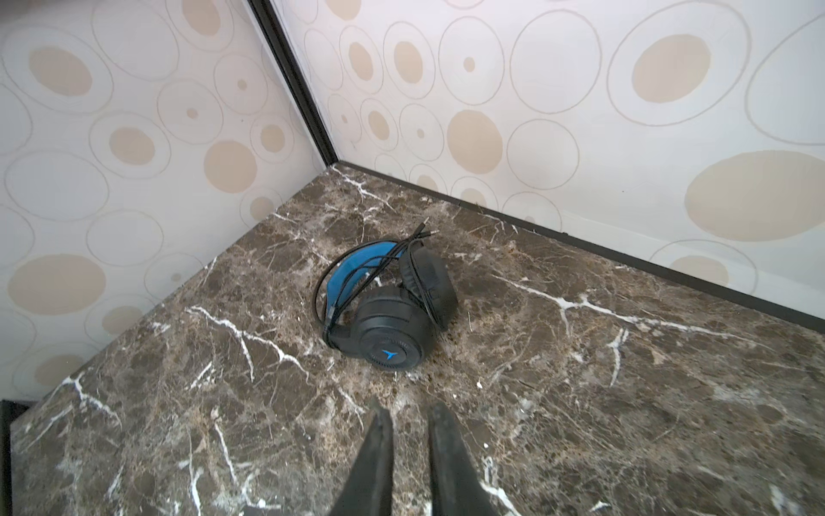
Q1. Compute the distance along the gripper's forward axis from the finger tips to the black headphones at (391, 332).
A1. 17.8 cm.

Q2. Should the end effector go left or right so it's aligned with the black headphones at (391, 332)?
A2. Left.

